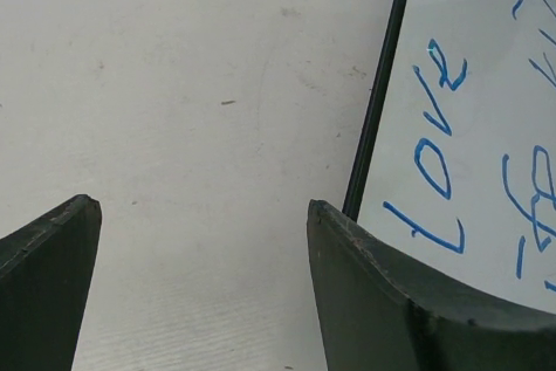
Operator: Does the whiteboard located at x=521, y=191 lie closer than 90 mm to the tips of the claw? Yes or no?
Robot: No.
